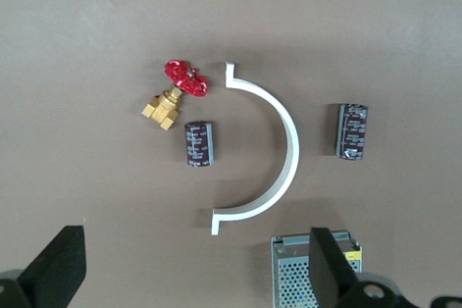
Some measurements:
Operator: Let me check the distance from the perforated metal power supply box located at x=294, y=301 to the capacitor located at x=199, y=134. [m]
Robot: Roughly 0.230 metres.
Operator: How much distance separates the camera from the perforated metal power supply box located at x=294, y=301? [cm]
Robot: That's 44.5 centimetres.
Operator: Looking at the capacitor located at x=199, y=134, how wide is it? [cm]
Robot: Around 2.8 centimetres across.
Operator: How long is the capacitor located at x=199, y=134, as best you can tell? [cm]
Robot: Maybe 5.0 centimetres.
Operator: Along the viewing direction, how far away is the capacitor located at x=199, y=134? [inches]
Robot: 16.3 inches, roughly.
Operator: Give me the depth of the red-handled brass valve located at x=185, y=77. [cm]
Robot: It's about 38.7 centimetres away.
